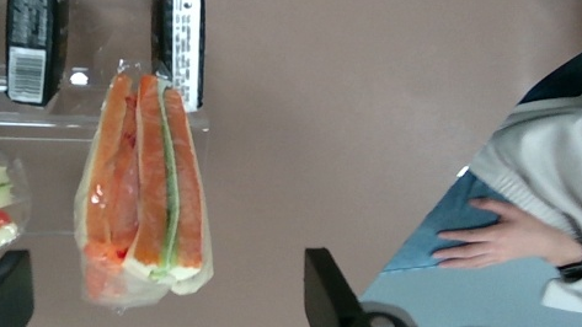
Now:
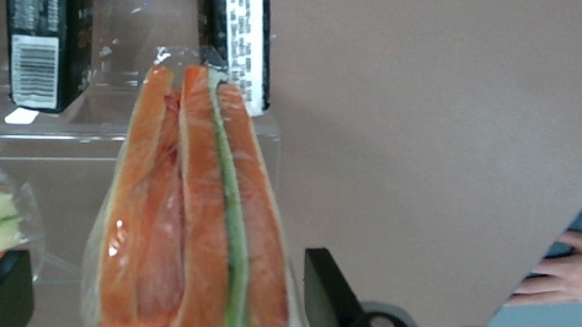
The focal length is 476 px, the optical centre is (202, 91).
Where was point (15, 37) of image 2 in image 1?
[12, 48]
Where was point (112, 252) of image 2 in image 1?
[94, 201]
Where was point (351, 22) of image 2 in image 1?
[275, 33]
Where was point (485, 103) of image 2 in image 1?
[380, 102]
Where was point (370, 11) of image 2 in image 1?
[292, 25]
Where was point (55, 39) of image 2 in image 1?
[43, 51]
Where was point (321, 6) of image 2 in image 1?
[252, 19]
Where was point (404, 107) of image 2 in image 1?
[316, 103]
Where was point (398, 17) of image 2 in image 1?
[313, 31]
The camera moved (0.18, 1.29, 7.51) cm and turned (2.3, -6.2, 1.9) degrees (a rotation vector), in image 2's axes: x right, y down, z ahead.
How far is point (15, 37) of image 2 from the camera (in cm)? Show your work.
In image 1: (12, 48)
Lens distortion: small
Without the rotation = (12, 48) rotated by (-2.3, 6.2, -1.9) degrees = (69, 74)
Shift in x = 69 - 15 = 54 px
Pixels from centre = 69 - 202 = -133 px
Depth = (focal length × move right - pixels from centre × move ahead) / shift = (476 × 0.18 - (-133) × 7.51) / 54 = (85.68 - (-998.83)) / 54 = 1084.51 / 54 = 20.1 cm
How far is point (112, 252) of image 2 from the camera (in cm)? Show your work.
In image 1: (94, 201)
Lens distortion: small
Without the rotation = (94, 201) rotated by (-2.3, 6.2, -1.9) degrees = (150, 222)
Shift in x = 150 - 112 = 38 px
Pixels from centre = 150 - 202 = -52 px
Depth = (focal length × move right - pixels from centre × move ahead) / shift = (476 × 0.18 - (-52) × 7.51) / 38 = (85.68 - (-390.52)) / 38 = 476.2 / 38 = 12.5 cm
